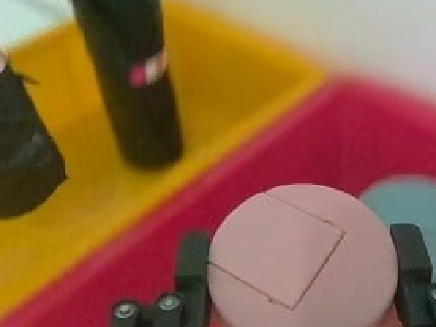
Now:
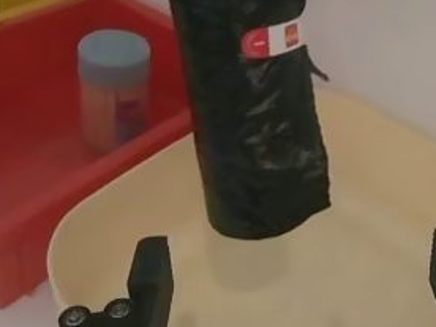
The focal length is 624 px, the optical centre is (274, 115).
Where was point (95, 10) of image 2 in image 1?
[325, 123]
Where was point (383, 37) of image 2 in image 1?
out of view
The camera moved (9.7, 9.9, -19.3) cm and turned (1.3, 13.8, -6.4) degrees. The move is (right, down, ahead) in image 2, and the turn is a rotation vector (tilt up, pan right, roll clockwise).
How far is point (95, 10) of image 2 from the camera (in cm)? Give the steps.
Match in image 1: (325, 123)
Lens distortion: small
Corrected for the turn = (325, 123) rotated by (-1.3, -13.8, 6.4) degrees = (172, 135)
Disparity in y = 135 − 10 = 125 px
Pixels from centre = 135 − 115 = 20 px
Depth = (focal length × move down − pixels from centre × move ahead) ÷ disparity = (624 × 9.9 − 20 × (-19.3)) ÷ 125 = (6177.6 − (-386)) ÷ 125 = 6563.6 ÷ 125 = 52.5 cm
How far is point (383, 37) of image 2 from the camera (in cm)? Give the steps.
Match in image 1: out of view, so can't triangulate
Depth ≈ 42.1 cm
